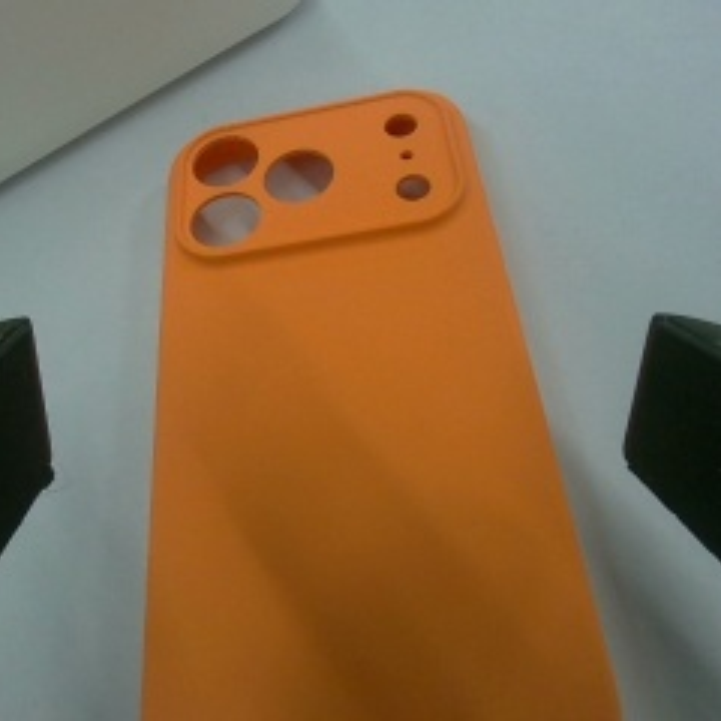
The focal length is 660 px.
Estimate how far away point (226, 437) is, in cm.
13.0
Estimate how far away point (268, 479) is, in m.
0.124
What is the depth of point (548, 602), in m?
0.105
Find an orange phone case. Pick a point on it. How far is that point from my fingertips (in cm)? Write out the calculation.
Where the fingertips would meet: pixel (342, 398), depth: about 11.2 cm
Orange phone case: pixel (374, 593), depth: about 11.0 cm
Forward = object depth - fingertip depth = 11.0 - 11.2 = -0.2 cm
Right of the fingertips: about 0.5 cm
Down from the fingertips: about 3.3 cm
Straight-line distance = sqrt(forward^2 + right^2 + down^2) = sqrt((-0.2)^2 + 0.5^2 + 3.3^2) = 3.3 cm
